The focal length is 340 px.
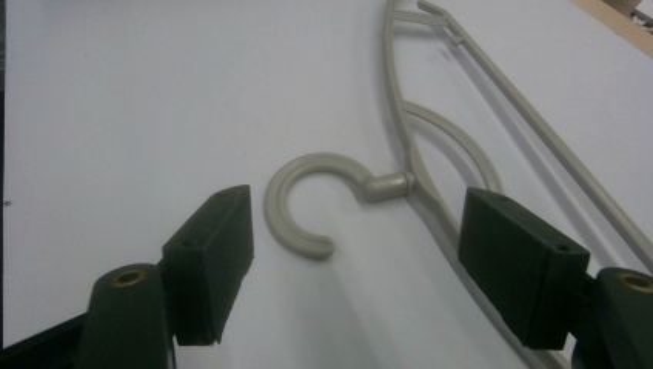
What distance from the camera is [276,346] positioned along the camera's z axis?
148 millimetres

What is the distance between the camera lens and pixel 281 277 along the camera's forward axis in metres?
0.164

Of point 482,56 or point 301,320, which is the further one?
point 482,56

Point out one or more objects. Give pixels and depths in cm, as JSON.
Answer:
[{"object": "hook", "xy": [274, 206], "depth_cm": 18.3}]

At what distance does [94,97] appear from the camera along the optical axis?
211 mm

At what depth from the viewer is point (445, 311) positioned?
0.538 ft

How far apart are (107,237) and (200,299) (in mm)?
127

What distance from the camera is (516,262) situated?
7.7cm

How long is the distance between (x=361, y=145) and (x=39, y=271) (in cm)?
17.9

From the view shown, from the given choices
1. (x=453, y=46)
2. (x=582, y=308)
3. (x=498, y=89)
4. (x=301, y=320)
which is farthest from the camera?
(x=453, y=46)

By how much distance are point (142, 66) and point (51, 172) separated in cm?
9.3

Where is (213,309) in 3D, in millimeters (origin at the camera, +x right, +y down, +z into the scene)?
(-24, 27, 72)

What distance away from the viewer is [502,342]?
6.27 inches

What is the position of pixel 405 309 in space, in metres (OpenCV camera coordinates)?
(0.039, 0.061, 0.163)

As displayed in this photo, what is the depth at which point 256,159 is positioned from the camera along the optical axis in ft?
0.656

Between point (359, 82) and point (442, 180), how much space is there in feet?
0.314

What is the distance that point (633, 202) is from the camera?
0.215m

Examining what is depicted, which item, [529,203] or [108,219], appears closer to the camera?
[108,219]
